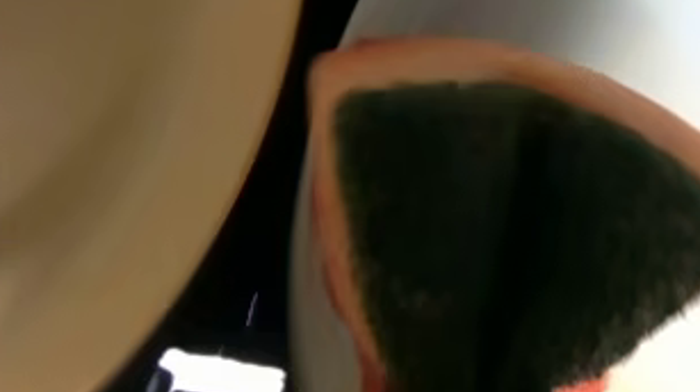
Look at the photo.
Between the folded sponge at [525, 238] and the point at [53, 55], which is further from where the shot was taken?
The point at [53, 55] sits farther back.

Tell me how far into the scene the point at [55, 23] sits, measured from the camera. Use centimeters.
Around 10.9 centimeters.

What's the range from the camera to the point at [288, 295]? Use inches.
5.0 inches.

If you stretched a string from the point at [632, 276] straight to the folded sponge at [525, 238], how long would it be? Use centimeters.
About 1.4 centimeters apart.

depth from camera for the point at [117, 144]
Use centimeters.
The camera is 11.5 centimeters from the point at [117, 144].

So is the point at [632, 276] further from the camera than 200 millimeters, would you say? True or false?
False.

